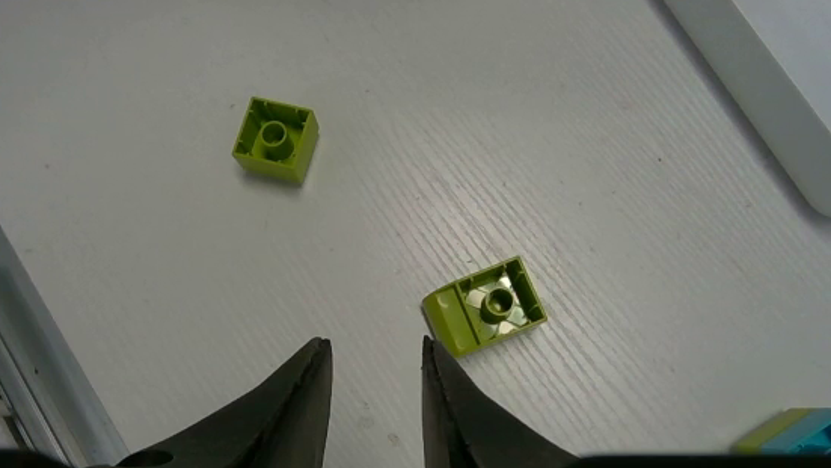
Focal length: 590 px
**Question:** Give me the width of the yellow-green lego at (276, 136), please. Answer in centimeters.
**Answer:** about 3.6 centimeters

**Question:** the depth at the yellow-green lego at (276, 136) in centimeters?
**Answer:** about 29.2 centimeters

